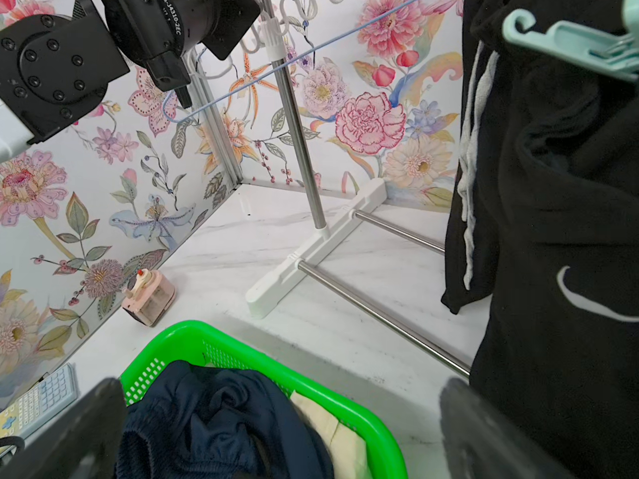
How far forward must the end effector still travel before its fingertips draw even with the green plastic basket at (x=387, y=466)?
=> 0.116 m.
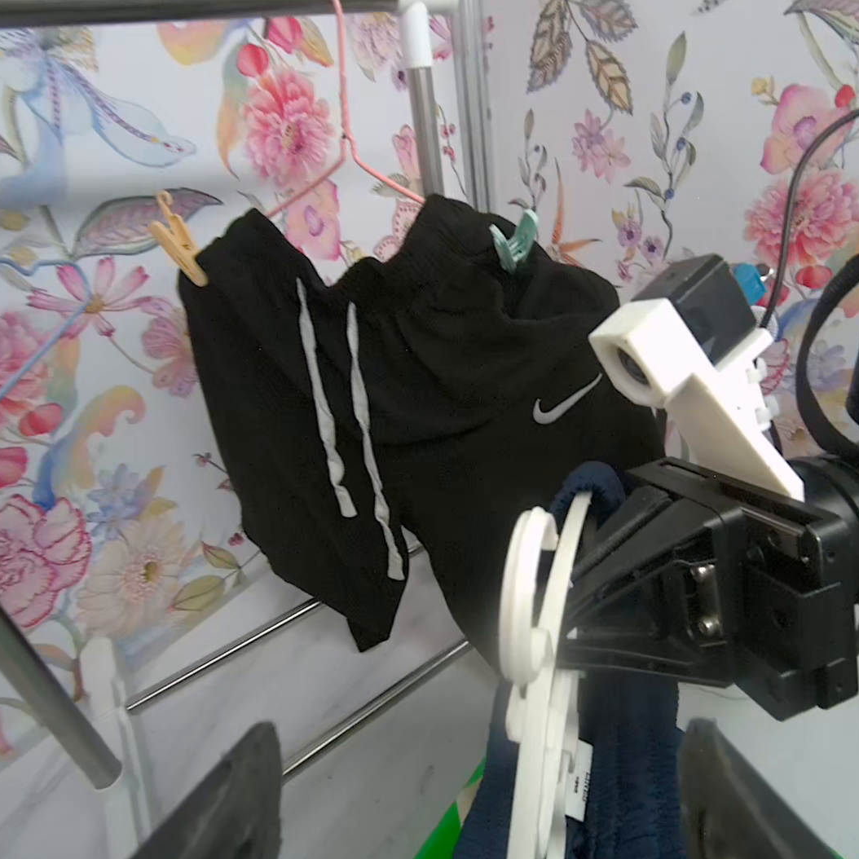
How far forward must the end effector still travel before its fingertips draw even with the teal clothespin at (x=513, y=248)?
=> 0.337 m.
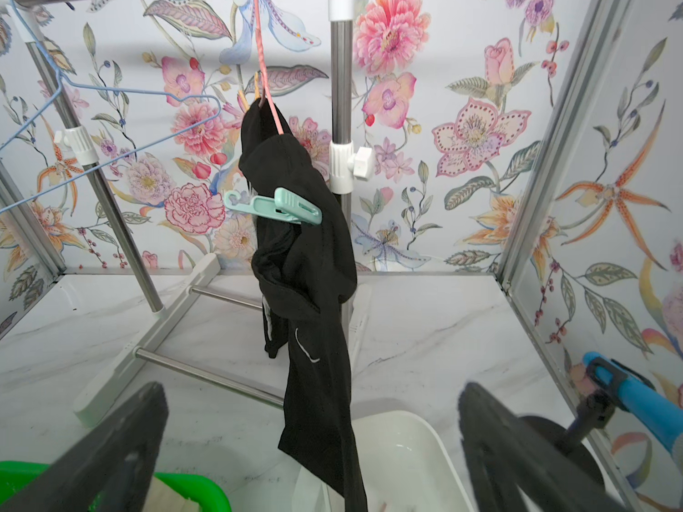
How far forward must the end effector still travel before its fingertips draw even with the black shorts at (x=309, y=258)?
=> 0.122 m.
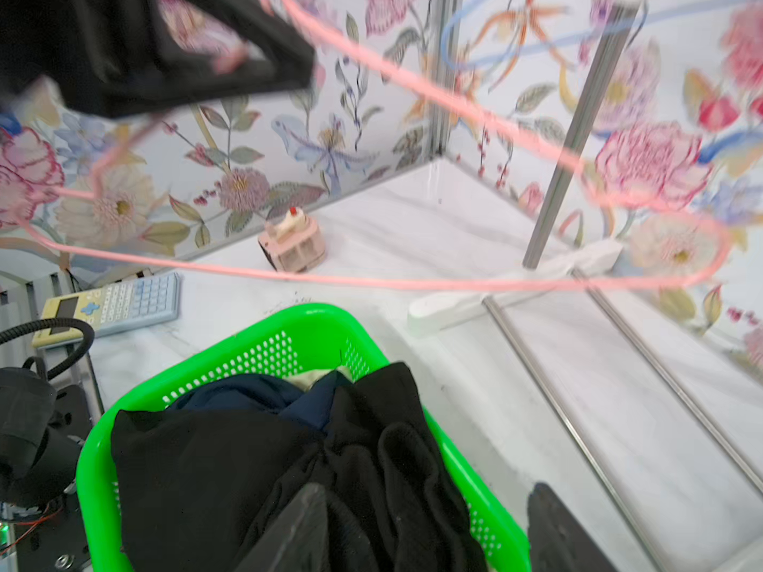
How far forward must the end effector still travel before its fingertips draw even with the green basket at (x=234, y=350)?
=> 0.256 m.
